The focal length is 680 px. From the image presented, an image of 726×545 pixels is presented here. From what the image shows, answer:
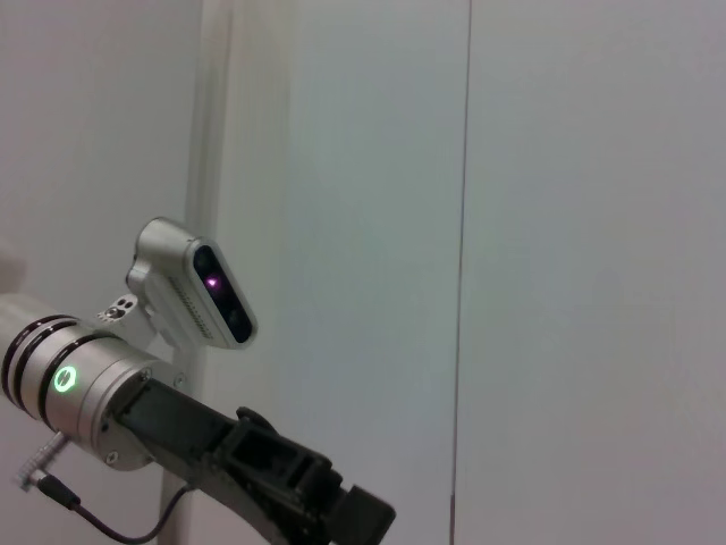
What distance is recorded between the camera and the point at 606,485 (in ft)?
1.546

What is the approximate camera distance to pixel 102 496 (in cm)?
127.6

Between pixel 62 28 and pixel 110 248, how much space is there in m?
0.400

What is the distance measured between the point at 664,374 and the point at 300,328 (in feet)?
1.616

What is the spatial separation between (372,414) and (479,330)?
0.575 ft

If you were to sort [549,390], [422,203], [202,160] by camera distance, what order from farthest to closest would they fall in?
[202,160]
[422,203]
[549,390]

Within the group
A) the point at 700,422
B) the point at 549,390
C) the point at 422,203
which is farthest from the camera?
the point at 422,203

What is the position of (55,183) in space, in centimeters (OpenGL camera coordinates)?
(-57.3, 16.6, -125.9)

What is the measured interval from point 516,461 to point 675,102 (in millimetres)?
284

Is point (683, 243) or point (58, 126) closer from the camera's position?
point (683, 243)

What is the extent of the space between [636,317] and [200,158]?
0.910 metres

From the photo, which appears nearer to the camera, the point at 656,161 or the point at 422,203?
the point at 656,161

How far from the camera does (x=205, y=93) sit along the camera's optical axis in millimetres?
1201

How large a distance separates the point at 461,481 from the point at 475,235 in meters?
0.210

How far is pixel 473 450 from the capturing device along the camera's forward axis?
576 millimetres

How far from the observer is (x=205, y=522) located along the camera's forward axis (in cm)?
108.1

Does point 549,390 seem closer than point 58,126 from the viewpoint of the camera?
Yes

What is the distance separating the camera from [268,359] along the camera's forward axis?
36.47 inches

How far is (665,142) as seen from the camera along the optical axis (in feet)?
1.486

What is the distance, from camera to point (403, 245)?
2.222 feet

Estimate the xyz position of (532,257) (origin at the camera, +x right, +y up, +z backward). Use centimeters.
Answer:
(12.7, 1.4, -53.9)

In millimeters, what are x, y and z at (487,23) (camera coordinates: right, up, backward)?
(101, 219, -602)

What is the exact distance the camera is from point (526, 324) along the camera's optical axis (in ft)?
1.767
